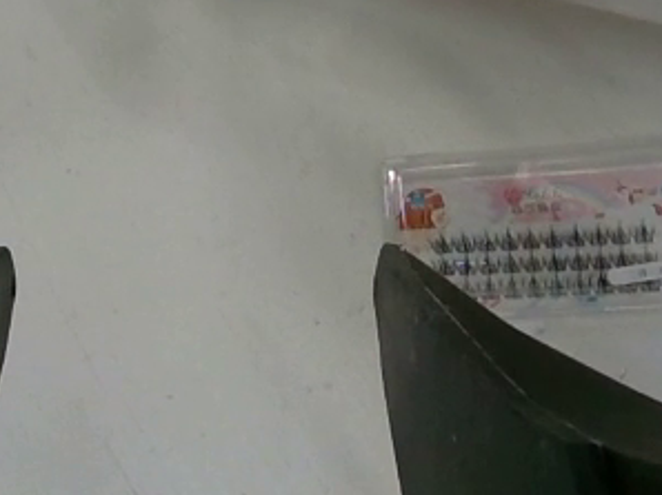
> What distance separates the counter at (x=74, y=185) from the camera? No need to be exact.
36 centimetres.
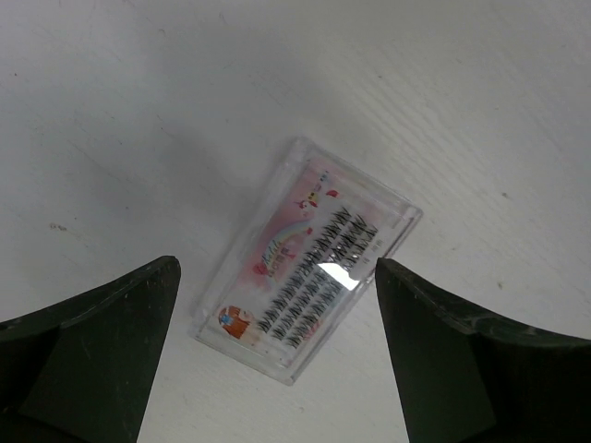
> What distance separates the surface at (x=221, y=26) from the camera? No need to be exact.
15 centimetres.
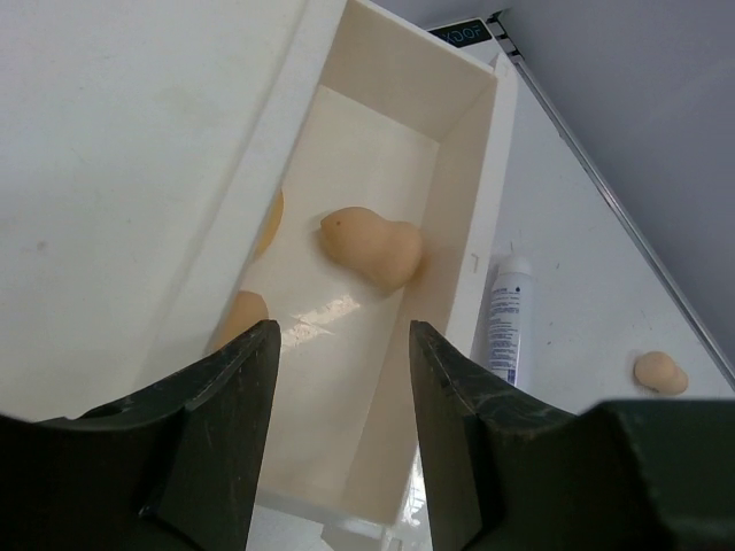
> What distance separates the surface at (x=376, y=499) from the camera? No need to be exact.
19 centimetres.
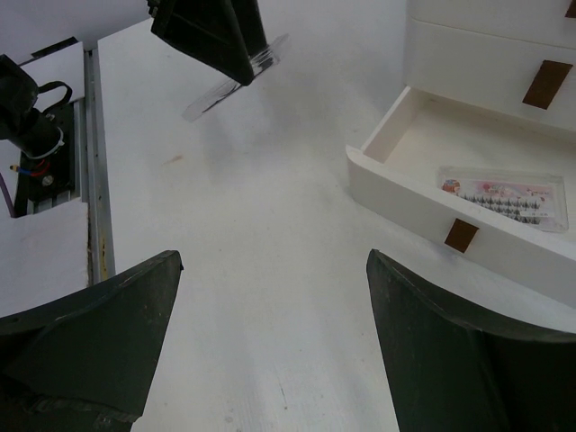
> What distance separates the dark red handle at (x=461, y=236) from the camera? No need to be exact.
32 centimetres.
